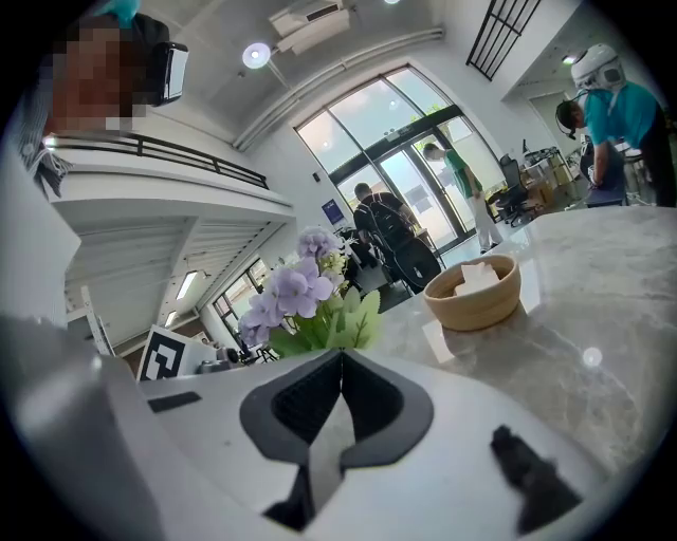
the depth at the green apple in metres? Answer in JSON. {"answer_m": null}
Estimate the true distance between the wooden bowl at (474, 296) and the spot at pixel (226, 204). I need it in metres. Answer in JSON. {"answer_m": 2.53}
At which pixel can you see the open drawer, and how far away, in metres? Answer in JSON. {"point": null, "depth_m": null}
